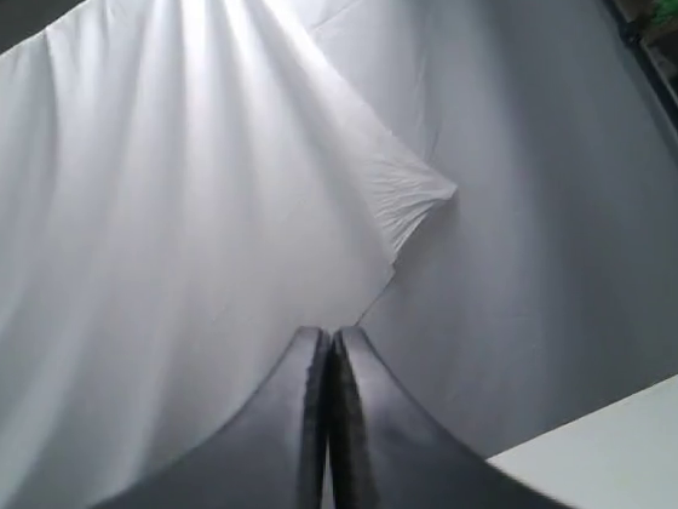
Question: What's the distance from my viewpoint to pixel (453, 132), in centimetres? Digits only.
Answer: 104.2

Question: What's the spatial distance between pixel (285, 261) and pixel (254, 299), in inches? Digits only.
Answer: 3.5

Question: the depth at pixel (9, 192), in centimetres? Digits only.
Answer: 110.9

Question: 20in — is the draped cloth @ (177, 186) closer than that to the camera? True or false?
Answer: False

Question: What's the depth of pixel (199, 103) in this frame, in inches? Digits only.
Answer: 42.1

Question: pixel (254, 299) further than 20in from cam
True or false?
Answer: True

